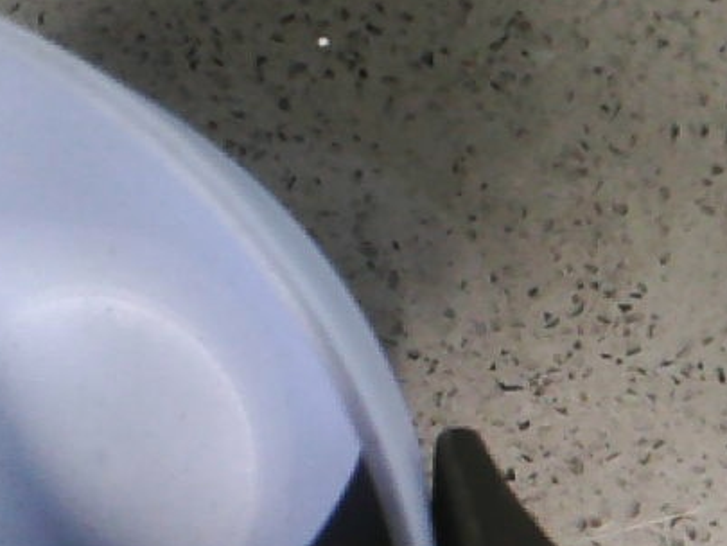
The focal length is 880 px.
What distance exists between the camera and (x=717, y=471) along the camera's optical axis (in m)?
0.15

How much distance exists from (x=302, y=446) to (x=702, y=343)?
0.239ft

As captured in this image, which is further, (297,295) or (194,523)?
(194,523)

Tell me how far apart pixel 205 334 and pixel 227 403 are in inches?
0.47

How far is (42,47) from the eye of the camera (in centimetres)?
11.0

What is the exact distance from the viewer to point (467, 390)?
16.3cm

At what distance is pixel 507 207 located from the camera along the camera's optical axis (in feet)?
0.53

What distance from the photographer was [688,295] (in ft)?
0.51

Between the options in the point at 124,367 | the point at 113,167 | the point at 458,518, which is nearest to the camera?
the point at 458,518

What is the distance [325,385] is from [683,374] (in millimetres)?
67

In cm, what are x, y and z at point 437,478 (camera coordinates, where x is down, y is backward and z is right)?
(2.4, -10.1, 0.8)

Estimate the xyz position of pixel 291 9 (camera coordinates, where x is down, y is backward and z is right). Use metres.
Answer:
(-0.050, -0.167, -0.013)

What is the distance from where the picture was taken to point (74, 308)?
149mm

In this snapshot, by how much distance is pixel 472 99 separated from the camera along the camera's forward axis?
0.16 meters

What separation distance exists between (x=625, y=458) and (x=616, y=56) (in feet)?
0.24

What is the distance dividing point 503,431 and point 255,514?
1.85 inches

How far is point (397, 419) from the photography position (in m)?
0.11

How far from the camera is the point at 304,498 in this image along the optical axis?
0.461 feet

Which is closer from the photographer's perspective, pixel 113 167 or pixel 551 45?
pixel 113 167

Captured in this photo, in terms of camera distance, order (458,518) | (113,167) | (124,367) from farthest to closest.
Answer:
(124,367), (113,167), (458,518)

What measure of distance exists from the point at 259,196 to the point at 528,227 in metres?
0.07

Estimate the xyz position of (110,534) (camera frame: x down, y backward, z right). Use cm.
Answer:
(4.4, -15.2, -4.2)
